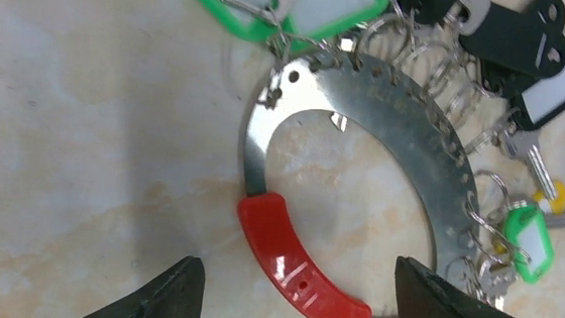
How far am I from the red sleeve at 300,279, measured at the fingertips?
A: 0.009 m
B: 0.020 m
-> B
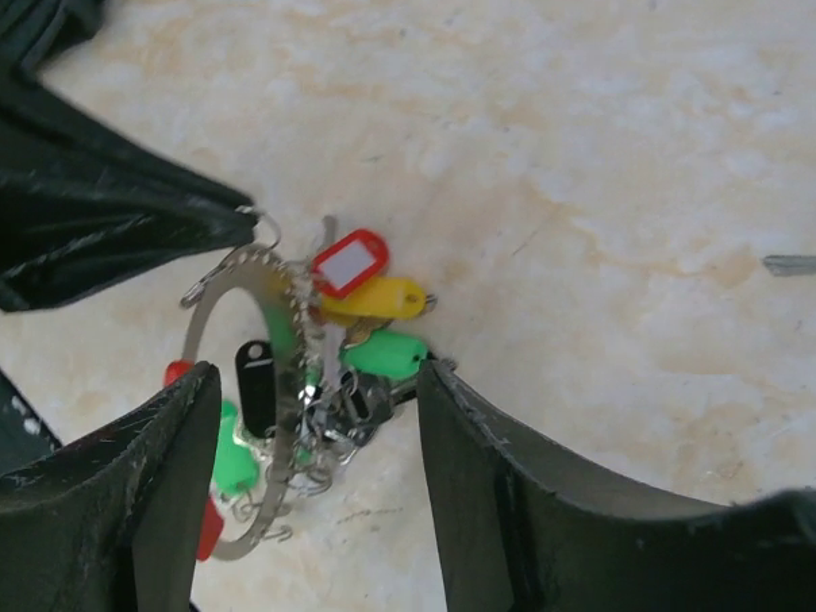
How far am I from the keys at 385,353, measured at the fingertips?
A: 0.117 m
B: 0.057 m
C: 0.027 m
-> A
